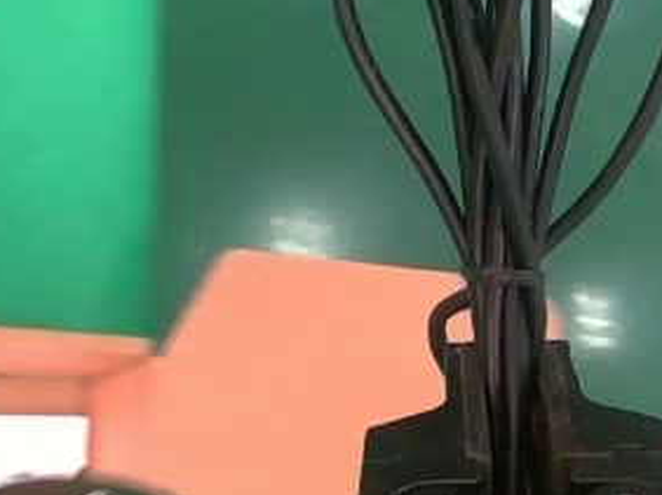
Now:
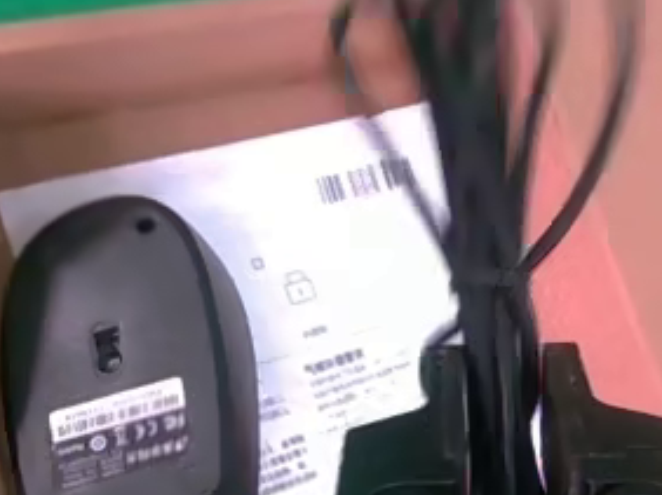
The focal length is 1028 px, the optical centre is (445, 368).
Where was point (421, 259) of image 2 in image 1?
out of view
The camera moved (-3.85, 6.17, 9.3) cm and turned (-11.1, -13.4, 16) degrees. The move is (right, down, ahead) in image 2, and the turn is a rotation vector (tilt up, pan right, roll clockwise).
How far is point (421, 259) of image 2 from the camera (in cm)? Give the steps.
In image 1: out of view, so can't triangulate
Estimated depth ~ 33.7 cm
